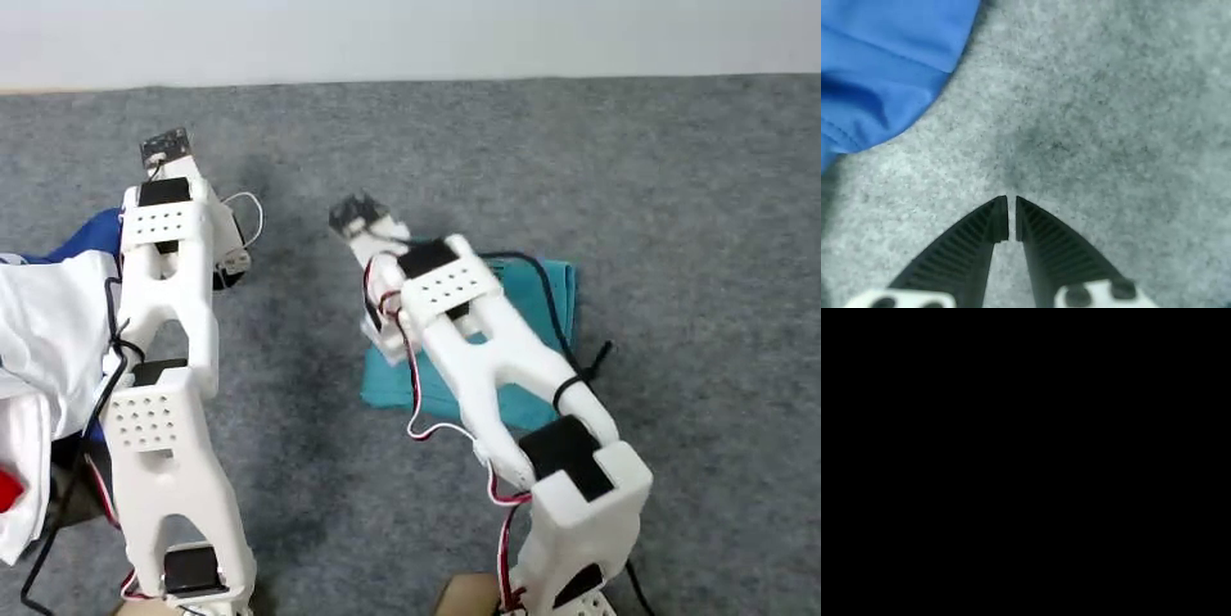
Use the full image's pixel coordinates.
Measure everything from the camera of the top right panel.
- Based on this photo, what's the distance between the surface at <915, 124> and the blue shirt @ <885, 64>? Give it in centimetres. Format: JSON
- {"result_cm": 3.2}
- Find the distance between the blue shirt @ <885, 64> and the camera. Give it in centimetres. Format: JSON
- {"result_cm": 9.8}
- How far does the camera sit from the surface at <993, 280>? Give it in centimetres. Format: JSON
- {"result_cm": 14.7}
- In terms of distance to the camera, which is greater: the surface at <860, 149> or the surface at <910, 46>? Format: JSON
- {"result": "surface at <860, 149>"}
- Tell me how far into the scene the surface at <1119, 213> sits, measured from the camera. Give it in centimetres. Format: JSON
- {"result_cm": 14.2}
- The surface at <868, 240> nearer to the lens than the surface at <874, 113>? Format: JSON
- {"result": false}
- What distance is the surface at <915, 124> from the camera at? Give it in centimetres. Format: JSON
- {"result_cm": 12.5}
